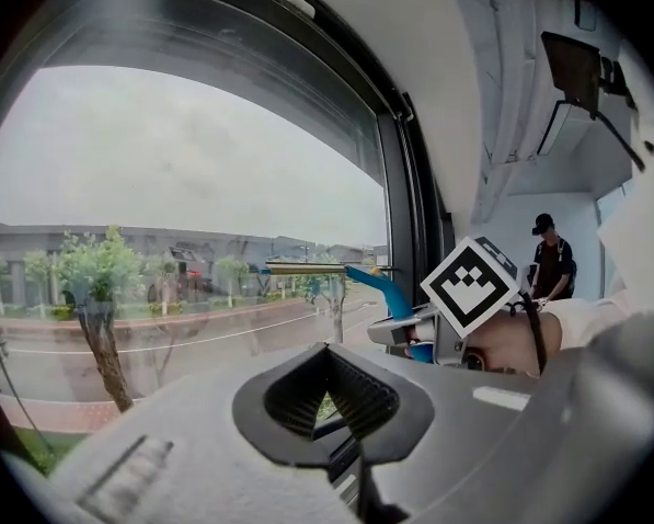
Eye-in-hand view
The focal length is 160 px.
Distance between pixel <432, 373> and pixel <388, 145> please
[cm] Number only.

53.6

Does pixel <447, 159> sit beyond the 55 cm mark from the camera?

Yes.

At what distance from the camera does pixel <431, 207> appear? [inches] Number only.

14.9

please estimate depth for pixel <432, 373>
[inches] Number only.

2.4

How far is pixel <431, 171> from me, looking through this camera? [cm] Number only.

37.5

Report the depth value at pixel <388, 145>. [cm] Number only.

40.6

